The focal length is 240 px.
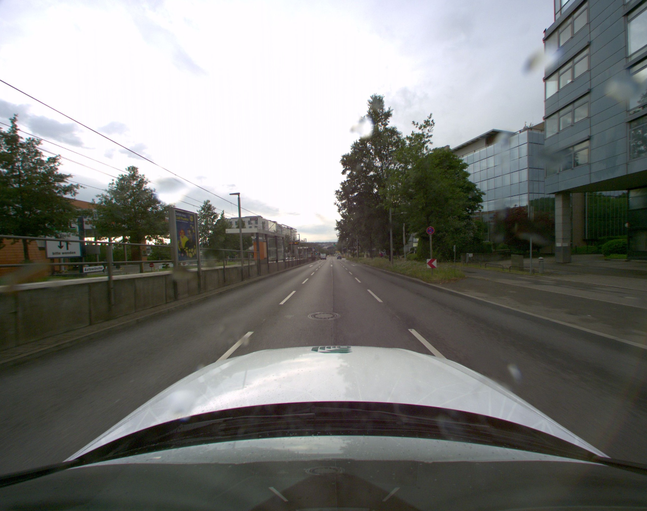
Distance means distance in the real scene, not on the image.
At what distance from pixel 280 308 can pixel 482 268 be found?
17.9 m

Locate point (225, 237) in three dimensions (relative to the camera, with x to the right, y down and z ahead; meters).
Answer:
(-25.09, -3.89, 58.97)

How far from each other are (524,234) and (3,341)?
44589 mm

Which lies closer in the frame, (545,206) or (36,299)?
(36,299)

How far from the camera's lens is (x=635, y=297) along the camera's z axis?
7696 millimetres

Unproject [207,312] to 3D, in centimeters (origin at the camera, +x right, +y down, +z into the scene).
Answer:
(-343, 164, 686)

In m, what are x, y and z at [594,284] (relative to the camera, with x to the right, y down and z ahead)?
(11.36, 1.29, 10.31)

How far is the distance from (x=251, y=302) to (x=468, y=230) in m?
25.5

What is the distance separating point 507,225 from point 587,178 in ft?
44.5

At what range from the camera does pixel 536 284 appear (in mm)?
10861

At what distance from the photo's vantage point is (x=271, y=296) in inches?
381

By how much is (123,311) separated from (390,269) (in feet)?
60.2

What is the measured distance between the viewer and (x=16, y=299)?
408 cm

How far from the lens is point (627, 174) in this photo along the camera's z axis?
1608 cm

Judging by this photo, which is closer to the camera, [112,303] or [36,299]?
[36,299]

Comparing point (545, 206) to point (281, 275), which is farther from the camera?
point (545, 206)

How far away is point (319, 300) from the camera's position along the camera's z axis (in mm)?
8405

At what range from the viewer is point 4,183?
1924 cm

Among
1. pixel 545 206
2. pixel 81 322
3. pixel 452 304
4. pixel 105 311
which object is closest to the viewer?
pixel 81 322

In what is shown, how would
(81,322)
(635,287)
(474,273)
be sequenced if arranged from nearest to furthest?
(81,322) → (635,287) → (474,273)

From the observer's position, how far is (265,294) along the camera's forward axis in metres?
10.0

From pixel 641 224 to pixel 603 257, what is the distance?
4.82 m

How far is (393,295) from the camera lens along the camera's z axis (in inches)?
365
